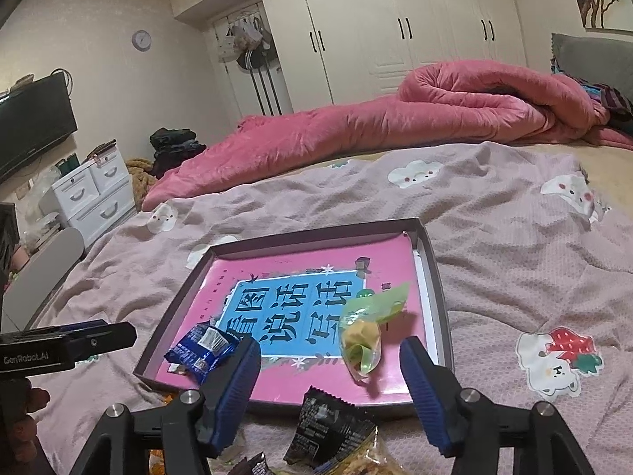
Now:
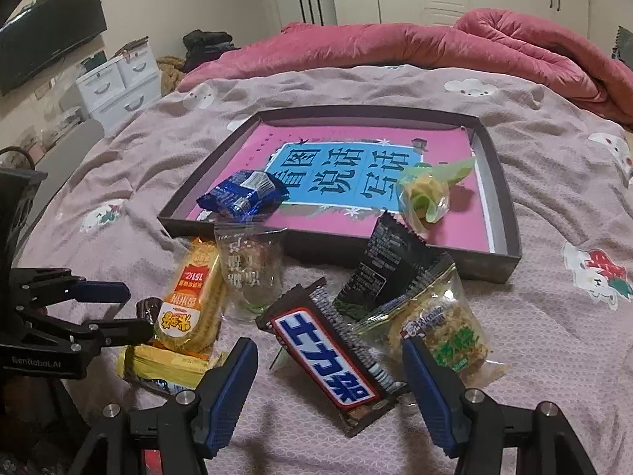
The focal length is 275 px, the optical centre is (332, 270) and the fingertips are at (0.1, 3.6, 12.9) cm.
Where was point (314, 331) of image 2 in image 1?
out of view
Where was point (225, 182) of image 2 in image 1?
[185, 338]
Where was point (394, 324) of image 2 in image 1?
out of view
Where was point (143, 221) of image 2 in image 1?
[122, 370]
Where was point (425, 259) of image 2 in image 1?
[354, 421]
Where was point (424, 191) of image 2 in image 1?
[358, 341]
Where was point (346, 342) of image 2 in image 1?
out of view
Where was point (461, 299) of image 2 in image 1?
[385, 456]
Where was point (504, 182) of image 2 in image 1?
[442, 300]
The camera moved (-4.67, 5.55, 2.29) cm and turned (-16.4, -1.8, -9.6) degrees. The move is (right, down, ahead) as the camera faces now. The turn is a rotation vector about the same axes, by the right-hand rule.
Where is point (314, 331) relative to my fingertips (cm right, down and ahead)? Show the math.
Match in image 1: out of view, so can't triangulate
Estimated depth ~ 12.3 cm
Right of the camera = (x - centre x) * depth / focal length = (314 - 332) * 12.3 / 275 = -0.8 cm
Down from the camera = (y - centre y) * depth / focal length = (331 - 270) * 12.3 / 275 = 2.7 cm
Offset = (right, down, depth) - fingertips = (-0.8, 2.7, 12.3) - (0.1, 3.6, 12.9) = (-0.9, -0.9, -0.6) cm
Is that point where the fingertips would close? maybe
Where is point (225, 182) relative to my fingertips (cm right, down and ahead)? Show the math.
Match in image 1: (185, 338)
Lens distortion: too large to triangulate
Estimated depth ~ 23.9 cm
Right of the camera ~ -10.1 cm
Down from the camera ~ -8.4 cm
Offset = (right, down, depth) - fingertips = (-10.1, -8.4, 23.9) - (0.1, 3.6, 12.9) = (-10.2, -12.0, 11.0) cm
Is that point where the fingertips would close? no
